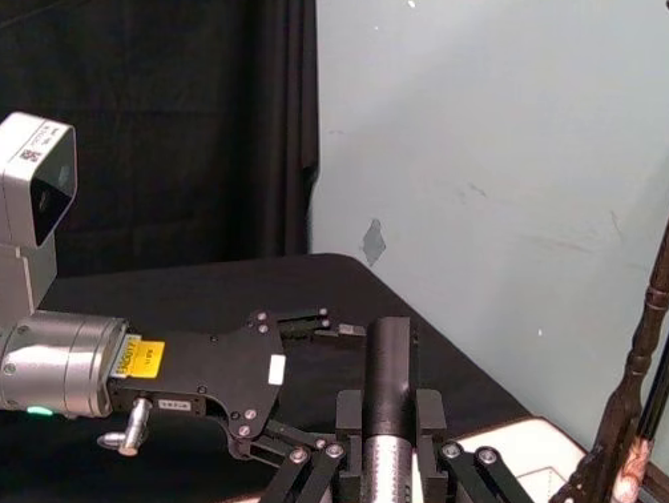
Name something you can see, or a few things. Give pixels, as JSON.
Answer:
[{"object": "water-based marker", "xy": [389, 417]}]

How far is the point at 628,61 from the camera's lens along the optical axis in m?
0.375

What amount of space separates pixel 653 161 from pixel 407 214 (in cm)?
33.6

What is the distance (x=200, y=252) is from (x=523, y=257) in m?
0.635

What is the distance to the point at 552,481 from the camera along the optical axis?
40.6 centimetres

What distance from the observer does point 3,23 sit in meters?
0.694

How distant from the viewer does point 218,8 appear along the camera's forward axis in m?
0.815

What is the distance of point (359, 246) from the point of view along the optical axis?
31.60 inches

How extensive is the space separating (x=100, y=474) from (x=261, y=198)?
0.578m

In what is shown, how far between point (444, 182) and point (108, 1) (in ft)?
1.770

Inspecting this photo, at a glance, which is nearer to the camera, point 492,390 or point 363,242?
point 492,390

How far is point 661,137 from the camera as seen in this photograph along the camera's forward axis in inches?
14.13

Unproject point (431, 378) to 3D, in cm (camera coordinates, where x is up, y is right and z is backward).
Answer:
(-12.8, 9.8, -52.3)

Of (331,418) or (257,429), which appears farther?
(331,418)

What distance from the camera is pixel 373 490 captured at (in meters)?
0.147

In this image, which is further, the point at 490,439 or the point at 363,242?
the point at 363,242

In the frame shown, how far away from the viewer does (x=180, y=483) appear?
40.0 centimetres

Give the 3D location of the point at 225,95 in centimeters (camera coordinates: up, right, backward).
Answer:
(25.9, -18.0, -87.1)
